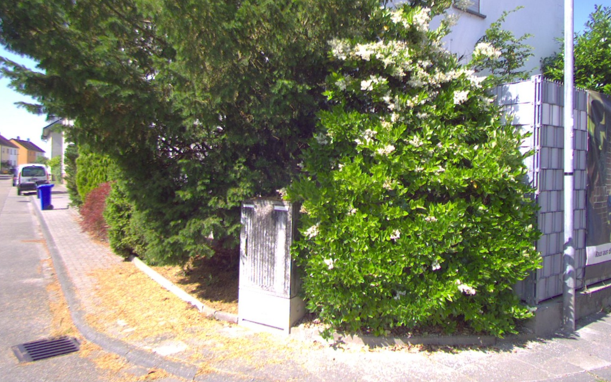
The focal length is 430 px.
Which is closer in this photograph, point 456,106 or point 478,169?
point 478,169

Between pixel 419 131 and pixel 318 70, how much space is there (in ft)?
4.01

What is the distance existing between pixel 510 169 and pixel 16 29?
432cm

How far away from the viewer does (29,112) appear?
174 inches

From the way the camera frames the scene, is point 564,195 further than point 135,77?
Yes

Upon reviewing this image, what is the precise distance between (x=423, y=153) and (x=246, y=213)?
1759 mm

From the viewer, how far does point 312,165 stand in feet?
12.6

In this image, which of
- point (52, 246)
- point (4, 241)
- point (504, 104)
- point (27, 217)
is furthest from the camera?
point (27, 217)

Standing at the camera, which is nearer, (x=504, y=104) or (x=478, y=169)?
(x=478, y=169)

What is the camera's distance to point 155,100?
3984 mm

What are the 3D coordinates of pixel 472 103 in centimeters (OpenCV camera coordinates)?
(154, -77, 387)

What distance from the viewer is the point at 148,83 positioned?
12.8ft

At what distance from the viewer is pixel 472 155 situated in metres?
3.68

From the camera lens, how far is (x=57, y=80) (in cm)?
393

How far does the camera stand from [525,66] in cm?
1096

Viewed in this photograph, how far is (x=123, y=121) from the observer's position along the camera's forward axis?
163 inches

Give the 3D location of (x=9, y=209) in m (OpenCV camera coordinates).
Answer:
(-11.28, 0.67, 16.61)

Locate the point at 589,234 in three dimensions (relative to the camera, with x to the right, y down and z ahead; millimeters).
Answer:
(3023, 448, 4515)

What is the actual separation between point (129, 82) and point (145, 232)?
164 cm

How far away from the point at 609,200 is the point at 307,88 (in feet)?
11.8

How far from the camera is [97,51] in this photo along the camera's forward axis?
4159 millimetres

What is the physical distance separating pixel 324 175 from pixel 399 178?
2.17 ft

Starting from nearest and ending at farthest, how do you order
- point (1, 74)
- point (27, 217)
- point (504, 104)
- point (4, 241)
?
point (1, 74) → point (504, 104) → point (4, 241) → point (27, 217)
